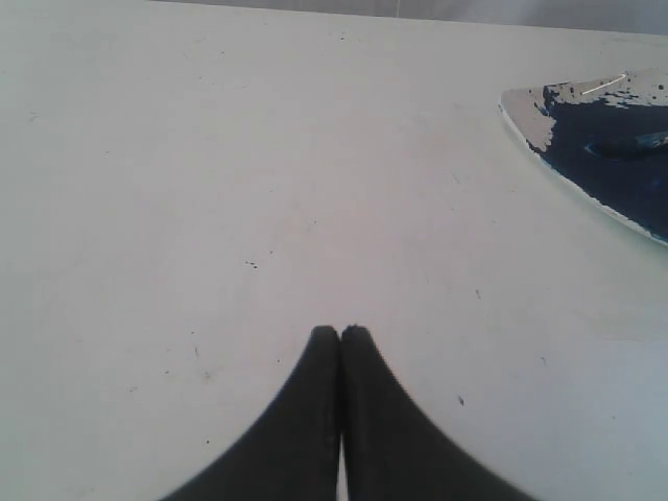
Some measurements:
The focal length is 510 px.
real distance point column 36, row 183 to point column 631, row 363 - 15.8 inches
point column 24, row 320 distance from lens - 11.1 inches
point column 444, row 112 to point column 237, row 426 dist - 14.0 inches
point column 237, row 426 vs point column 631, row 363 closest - point column 237, row 426
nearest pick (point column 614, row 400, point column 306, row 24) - point column 614, row 400
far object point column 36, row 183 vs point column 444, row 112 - point column 444, row 112
